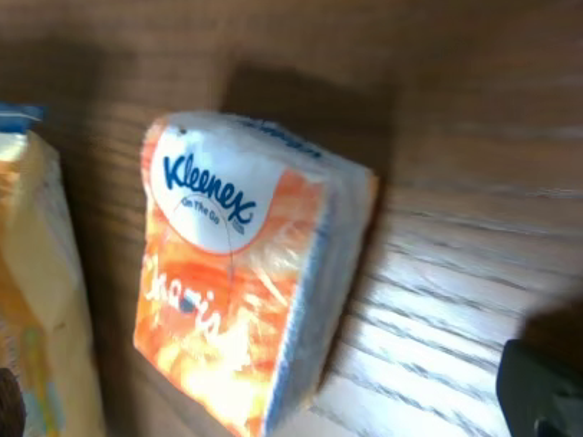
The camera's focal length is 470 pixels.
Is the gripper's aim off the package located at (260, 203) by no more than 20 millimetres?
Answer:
No
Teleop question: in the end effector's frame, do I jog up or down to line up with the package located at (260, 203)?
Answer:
Up
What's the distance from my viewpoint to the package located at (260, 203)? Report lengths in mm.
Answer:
About 104 millimetres
